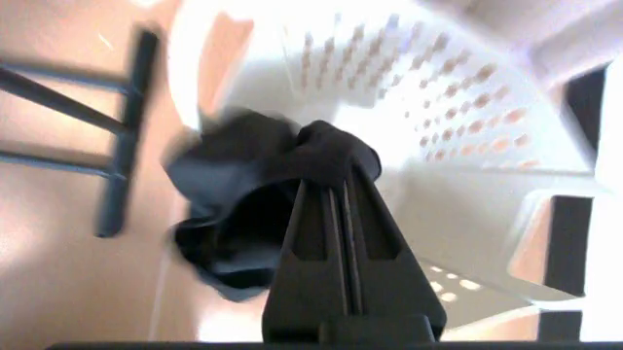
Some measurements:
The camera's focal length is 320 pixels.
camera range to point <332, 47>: 45.4 centimetres
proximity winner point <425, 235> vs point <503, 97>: Point <503, 97>
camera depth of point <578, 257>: 64.1 centimetres
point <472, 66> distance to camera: 41.8 centimetres
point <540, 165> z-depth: 40.9 centimetres
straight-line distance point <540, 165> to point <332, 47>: 32.5 centimetres
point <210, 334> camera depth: 60.9 centimetres
